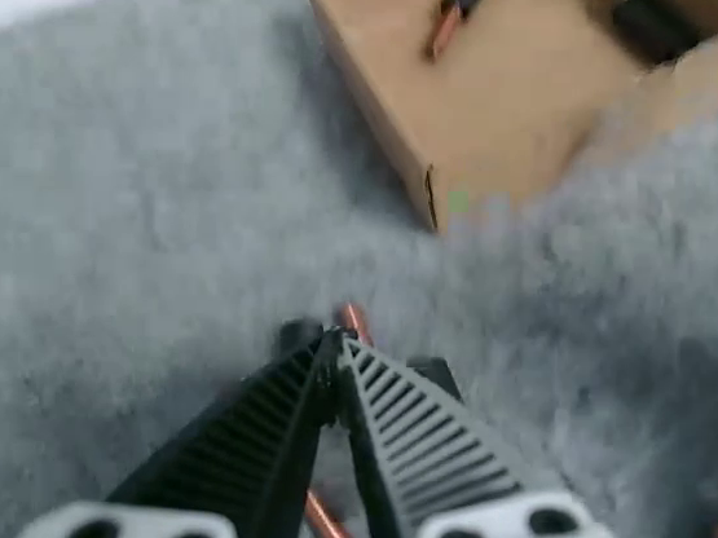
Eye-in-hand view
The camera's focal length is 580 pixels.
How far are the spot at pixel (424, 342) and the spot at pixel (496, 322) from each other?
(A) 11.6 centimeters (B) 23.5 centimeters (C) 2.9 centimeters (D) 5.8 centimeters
(C) 2.9 centimeters

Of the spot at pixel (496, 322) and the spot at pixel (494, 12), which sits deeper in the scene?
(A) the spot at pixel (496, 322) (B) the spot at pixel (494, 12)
(B) the spot at pixel (494, 12)

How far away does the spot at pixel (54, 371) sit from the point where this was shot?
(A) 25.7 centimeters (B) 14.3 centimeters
(A) 25.7 centimeters

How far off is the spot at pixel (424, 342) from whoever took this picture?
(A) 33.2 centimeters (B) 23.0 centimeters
(B) 23.0 centimeters

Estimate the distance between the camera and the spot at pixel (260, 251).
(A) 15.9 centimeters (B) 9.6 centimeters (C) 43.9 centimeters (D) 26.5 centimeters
(D) 26.5 centimeters

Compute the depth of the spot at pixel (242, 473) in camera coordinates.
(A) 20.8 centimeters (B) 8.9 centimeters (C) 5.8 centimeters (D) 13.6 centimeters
(B) 8.9 centimeters

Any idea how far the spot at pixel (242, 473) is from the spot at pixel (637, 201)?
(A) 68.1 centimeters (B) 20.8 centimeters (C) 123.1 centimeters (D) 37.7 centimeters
(B) 20.8 centimeters

